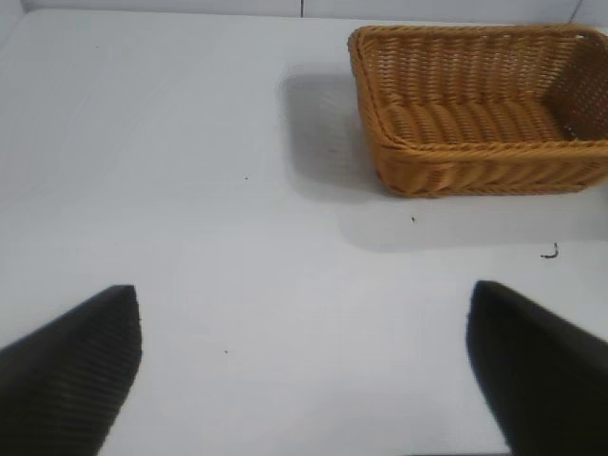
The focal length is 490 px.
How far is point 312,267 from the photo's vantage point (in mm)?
422

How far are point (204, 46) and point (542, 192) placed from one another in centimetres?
43.0

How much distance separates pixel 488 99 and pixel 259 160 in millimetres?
273

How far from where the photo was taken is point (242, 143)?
0.511 m

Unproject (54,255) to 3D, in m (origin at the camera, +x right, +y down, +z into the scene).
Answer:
(-0.214, 0.033, 0.415)

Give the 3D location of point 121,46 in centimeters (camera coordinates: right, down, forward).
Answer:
(-23.2, -20.8, 60.8)

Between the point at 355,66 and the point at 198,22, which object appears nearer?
the point at 355,66

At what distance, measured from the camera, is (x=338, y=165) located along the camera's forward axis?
49.9 centimetres

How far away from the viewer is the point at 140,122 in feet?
1.713

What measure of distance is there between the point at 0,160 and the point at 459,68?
1.566 ft

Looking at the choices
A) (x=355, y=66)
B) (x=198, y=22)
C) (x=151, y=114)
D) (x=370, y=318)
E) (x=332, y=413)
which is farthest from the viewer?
(x=198, y=22)

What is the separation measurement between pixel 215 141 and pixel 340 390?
28.2cm

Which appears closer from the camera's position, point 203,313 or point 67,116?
point 203,313

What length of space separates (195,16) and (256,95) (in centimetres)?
18.7

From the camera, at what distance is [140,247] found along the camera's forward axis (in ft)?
1.389

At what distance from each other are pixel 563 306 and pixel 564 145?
0.134m

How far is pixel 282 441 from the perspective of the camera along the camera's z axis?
1.100ft

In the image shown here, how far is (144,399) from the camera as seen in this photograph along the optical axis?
1.142 feet

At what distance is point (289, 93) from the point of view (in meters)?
0.572

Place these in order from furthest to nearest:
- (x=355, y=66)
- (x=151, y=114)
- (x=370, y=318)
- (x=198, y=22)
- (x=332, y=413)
1. (x=198, y=22)
2. (x=151, y=114)
3. (x=355, y=66)
4. (x=370, y=318)
5. (x=332, y=413)

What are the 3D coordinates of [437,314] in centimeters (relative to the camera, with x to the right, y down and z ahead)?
(10.4, 8.1, 40.1)

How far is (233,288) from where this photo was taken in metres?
0.404
